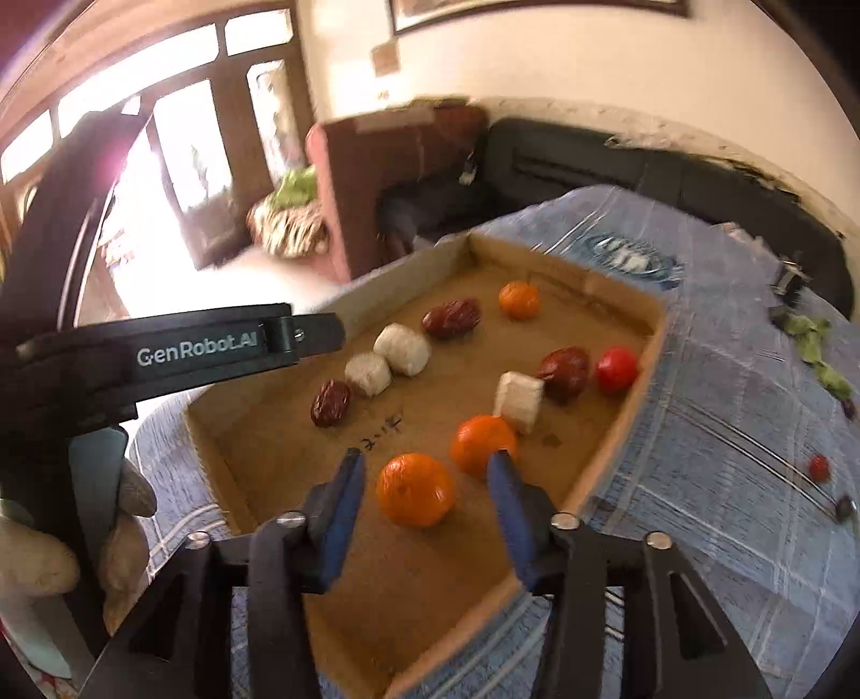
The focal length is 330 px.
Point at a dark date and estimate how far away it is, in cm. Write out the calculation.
Position in the image: (329, 406)
Edges: (321, 426), (340, 380)
Apparent size = √((340 − 321)² + (426 − 380)²) = 50 px
True size ≈ 3.1 cm
Distance from the camera = focal length × true size ÷ apparent size = 330 × 3.1 ÷ 50 = 20.5 cm
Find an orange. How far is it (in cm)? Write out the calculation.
Position in the image: (413, 486)
Edges: (375, 490), (454, 490)
Apparent size = 454 − 375 = 79 px
True size ≈ 3.6 cm
Distance from the camera = focal length × true size ÷ apparent size = 330 × 3.6 ÷ 79 = 15.0 cm
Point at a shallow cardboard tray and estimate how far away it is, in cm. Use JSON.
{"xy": [410, 596], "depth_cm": 12.9}
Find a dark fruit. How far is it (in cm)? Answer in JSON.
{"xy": [563, 370], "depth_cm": 18.6}
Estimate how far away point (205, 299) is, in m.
2.050
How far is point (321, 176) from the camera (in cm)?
123.4
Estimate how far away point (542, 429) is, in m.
0.186
